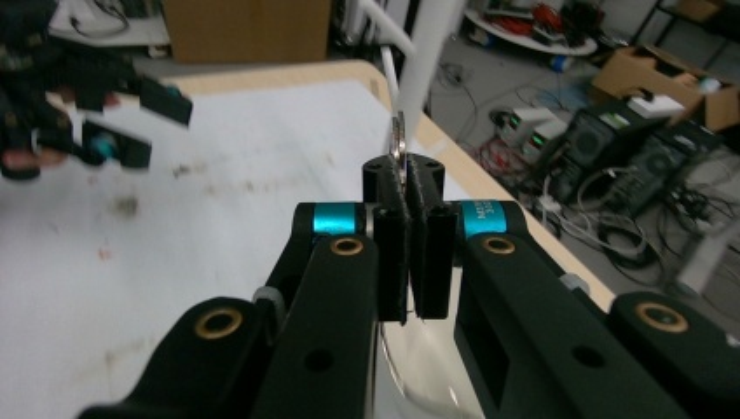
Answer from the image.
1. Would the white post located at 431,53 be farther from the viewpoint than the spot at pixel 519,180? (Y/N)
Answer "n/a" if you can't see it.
N
